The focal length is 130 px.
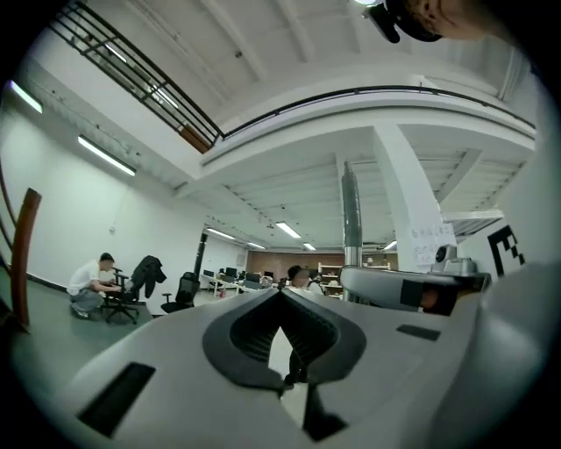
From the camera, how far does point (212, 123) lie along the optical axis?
6.924ft

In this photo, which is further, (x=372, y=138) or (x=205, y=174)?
(x=205, y=174)

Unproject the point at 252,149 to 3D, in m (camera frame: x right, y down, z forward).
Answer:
(-0.310, -0.854, 1.382)

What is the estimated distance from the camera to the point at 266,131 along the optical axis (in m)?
1.315

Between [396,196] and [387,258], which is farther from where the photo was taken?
[387,258]

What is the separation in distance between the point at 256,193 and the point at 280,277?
12.965ft

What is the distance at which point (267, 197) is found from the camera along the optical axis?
2696 mm

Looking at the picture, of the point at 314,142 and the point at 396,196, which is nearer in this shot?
the point at 396,196

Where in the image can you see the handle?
[351,210]

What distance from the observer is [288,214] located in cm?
335.4

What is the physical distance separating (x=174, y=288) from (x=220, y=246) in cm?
327.8

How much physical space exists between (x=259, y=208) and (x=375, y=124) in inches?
108.81

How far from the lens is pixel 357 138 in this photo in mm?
980

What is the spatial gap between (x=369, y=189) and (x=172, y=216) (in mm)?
4016

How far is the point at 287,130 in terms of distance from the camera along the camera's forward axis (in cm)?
124.5

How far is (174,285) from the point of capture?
7.904 feet

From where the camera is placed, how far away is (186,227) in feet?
9.181

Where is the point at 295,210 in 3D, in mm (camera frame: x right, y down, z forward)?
(376, -316, 3129)
